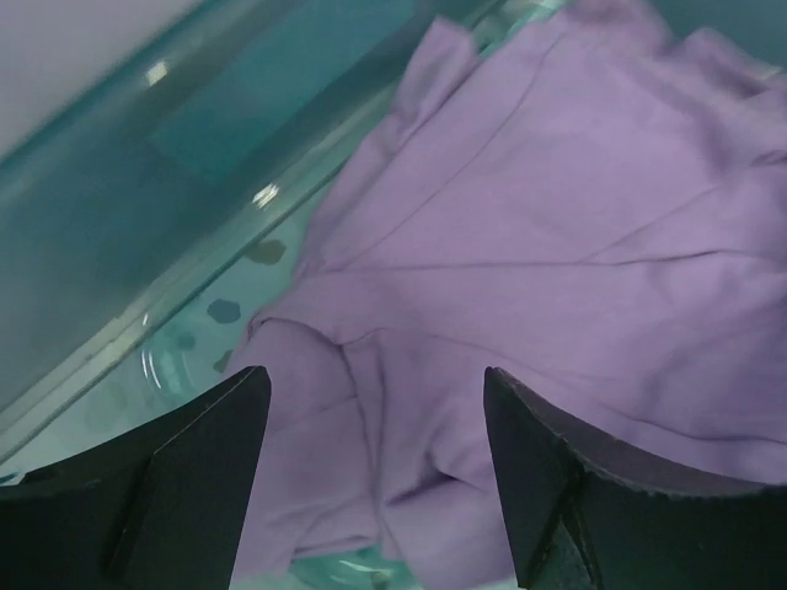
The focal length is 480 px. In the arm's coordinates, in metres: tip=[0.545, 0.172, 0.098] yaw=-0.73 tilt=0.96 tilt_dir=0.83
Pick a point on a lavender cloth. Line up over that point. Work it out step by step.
Lavender cloth: pixel (558, 214)
Where the gripper would land: (378, 371)
Gap right in the picture ~ 0.088 m
Gap up in the picture ~ 0.076 m
Picture right, in the arm's axes = (cos(yaw), sin(yaw)) = (cos(-0.73), sin(-0.73)) = (0.745, -0.667)
Picture up, in the arm's axes = (-sin(yaw), cos(yaw)) = (0.667, 0.745)
Move = gap right * picture right + gap up * picture up = 0.088 * (0.745, -0.667) + 0.076 * (0.667, 0.745) = (0.116, -0.002) m
Goal = tip + move = (0.545, 0.172) + (0.116, -0.002) = (0.661, 0.170) m
Length of the move = sqrt(0.116**2 + (-0.002)**2) = 0.116 m
Already lined up (within 0.02 m)? 0.116 >= 0.02, so no
